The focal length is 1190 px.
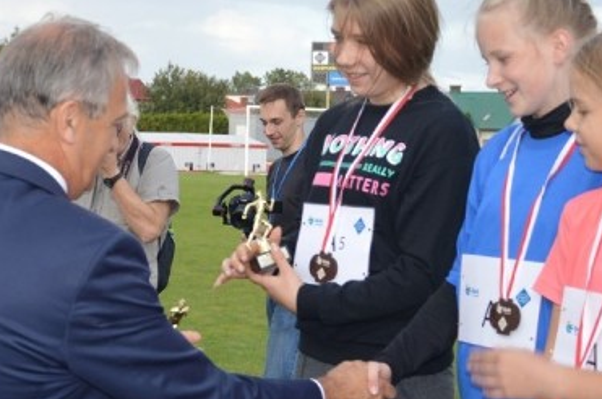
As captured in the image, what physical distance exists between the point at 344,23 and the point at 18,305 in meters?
1.28

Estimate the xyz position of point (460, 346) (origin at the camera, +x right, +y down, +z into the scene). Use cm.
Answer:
(41, 38, 313)

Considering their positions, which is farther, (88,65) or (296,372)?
(296,372)

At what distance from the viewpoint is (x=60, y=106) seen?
2.34 m

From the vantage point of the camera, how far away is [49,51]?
7.72ft

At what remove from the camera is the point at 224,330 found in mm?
12196

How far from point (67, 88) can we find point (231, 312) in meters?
11.2

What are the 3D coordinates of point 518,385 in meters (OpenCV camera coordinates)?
(0.44, 0.38, 2.50)

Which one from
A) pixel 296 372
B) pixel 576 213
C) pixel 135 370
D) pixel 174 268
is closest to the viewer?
pixel 135 370

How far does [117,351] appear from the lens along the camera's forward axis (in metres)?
2.26

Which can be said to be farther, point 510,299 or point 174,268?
point 174,268

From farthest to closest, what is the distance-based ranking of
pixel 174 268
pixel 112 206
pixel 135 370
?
pixel 174 268, pixel 112 206, pixel 135 370

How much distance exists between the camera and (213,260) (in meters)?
18.0

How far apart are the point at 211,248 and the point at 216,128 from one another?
52.7 metres

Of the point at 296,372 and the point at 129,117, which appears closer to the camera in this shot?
the point at 129,117

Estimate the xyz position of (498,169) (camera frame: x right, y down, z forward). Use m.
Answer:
(0.48, -0.07, 2.98)

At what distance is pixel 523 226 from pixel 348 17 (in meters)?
0.70

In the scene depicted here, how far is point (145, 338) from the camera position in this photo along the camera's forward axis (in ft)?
7.54

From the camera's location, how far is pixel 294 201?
3385 millimetres

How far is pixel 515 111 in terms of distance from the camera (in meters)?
2.97

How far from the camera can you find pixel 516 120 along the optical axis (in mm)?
3079

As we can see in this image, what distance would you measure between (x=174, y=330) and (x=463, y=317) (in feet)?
2.91

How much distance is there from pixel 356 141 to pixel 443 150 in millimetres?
248
